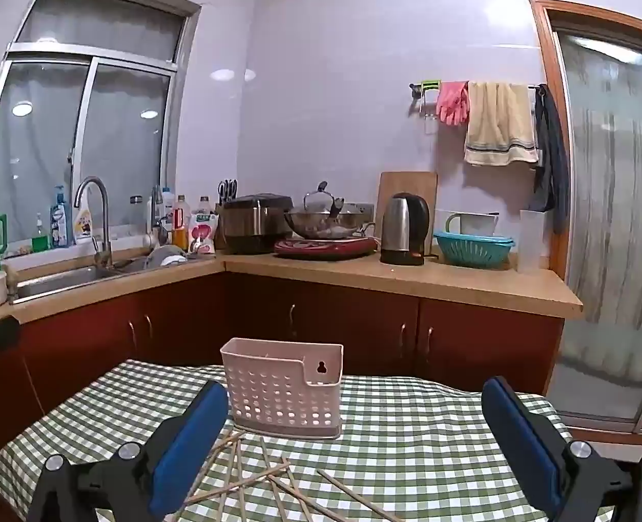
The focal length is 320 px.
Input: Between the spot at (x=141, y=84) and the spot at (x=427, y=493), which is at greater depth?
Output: That would be the spot at (x=141, y=84).
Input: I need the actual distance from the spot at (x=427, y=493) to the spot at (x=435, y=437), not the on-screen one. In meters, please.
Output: Close to 0.125 m.
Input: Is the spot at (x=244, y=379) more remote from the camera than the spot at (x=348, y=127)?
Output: No
